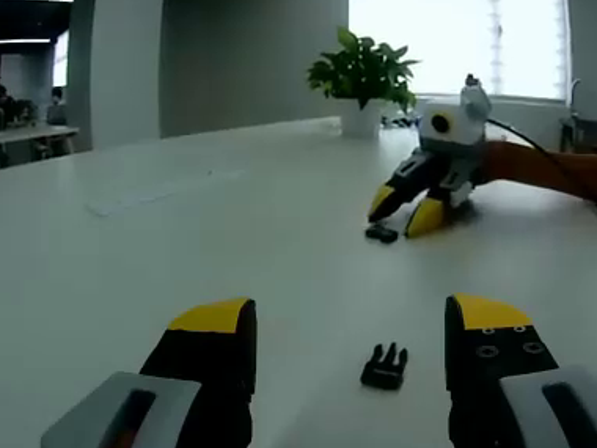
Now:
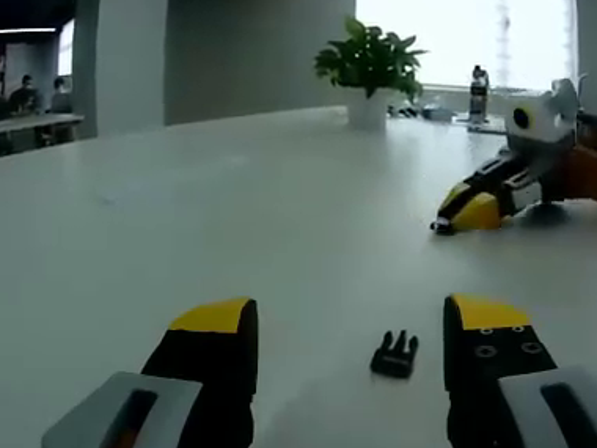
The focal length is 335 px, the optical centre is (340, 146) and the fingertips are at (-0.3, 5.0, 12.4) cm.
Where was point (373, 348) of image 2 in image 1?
[363, 361]
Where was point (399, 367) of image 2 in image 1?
[389, 378]
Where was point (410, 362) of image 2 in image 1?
[400, 374]
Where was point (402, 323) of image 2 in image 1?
[393, 332]
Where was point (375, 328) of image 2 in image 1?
[366, 341]
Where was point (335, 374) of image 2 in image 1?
[329, 383]
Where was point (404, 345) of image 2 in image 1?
[394, 357]
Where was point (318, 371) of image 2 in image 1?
[311, 382]
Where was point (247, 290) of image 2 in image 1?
[244, 291]
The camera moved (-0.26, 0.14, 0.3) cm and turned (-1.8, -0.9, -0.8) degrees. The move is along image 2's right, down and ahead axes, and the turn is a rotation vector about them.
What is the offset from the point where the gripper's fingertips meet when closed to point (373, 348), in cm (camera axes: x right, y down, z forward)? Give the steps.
In image 1: (363, 361)
Lens distortion: too large to triangulate
Depth ≈ 15.3 cm
Right of the camera ≈ 1.7 cm
Down from the camera ≈ 10.6 cm
From the fingertips = (right, down, depth) - fingertips = (1.7, 10.6, 15.3) - (-0.3, 5.0, 12.4) = (2.0, 5.6, 2.9) cm
Between the fingers? no
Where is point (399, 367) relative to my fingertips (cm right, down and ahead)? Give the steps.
In image 1: (389, 378)
Lens distortion: too large to triangulate
Depth ≈ 13.1 cm
Right of the camera ≈ 2.8 cm
Down from the camera ≈ 10.4 cm
From the fingertips = (right, down, depth) - fingertips = (2.8, 10.4, 13.1) - (-0.3, 5.0, 12.4) = (3.1, 5.4, 0.7) cm
Between the fingers? no
